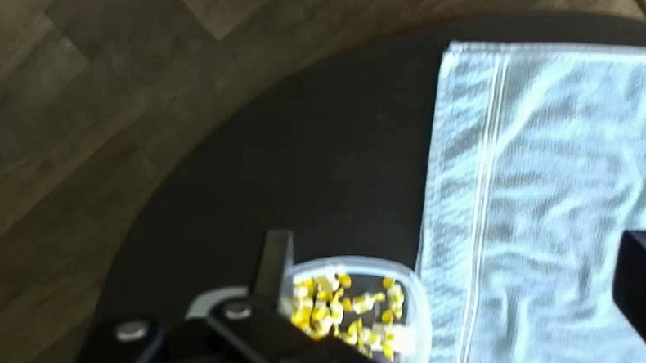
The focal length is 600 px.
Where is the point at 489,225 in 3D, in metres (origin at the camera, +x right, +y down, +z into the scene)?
(0.178, 0.047, 0.635)

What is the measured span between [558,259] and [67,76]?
112.7 centimetres

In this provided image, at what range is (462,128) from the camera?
60.4cm

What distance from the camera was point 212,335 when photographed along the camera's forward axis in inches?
4.43

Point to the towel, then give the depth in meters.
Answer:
[556, 190], 0.607 meters

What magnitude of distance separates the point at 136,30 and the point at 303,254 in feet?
2.735

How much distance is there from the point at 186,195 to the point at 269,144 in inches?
4.42

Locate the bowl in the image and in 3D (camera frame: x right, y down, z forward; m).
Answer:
(421, 321), at (0.112, 0.160, 0.673)

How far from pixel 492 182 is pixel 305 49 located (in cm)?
74.6

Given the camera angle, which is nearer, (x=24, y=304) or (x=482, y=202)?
(x=482, y=202)

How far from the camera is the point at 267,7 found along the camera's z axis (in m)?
1.254

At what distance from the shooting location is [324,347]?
0.316 feet

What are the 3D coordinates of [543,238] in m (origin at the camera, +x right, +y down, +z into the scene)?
(0.236, 0.061, 0.632)

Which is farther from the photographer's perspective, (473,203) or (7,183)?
(7,183)

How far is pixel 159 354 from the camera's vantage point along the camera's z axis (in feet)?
0.348

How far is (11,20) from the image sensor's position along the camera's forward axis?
1.328 meters

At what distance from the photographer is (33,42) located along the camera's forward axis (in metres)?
1.336

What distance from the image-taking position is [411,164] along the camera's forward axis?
0.632m
